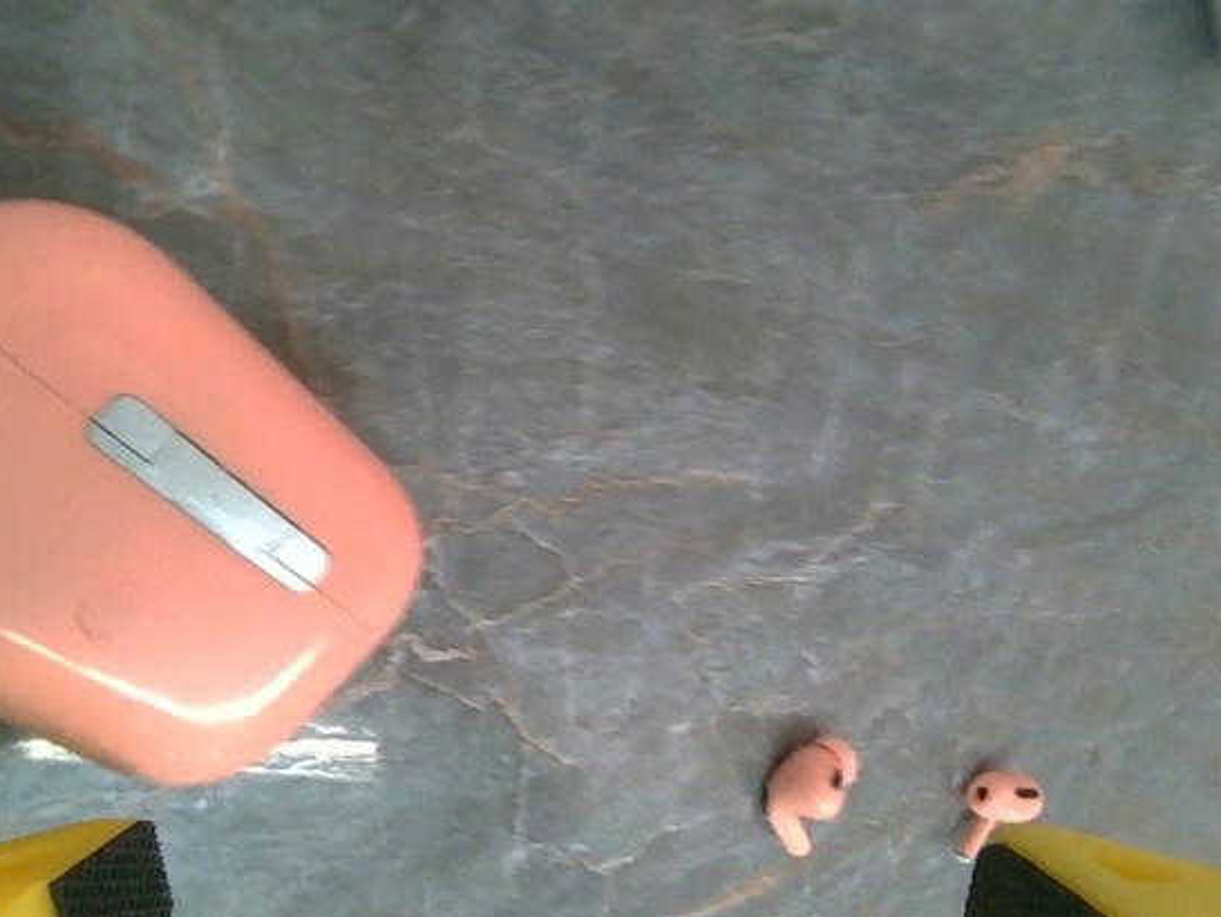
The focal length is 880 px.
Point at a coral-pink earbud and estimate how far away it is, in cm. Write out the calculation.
Location: (806, 788)
Opposite edges: (776, 831), (843, 742)
Apparent size = √((843 - 776)² + (831 - 742)²) = 111 px
True size ≈ 2.5 cm
Depth = focal length · true size / apparent size = 880 · 2.5 / 111 = 19.8 cm
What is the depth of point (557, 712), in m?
0.152
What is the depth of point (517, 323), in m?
0.119
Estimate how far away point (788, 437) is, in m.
0.159
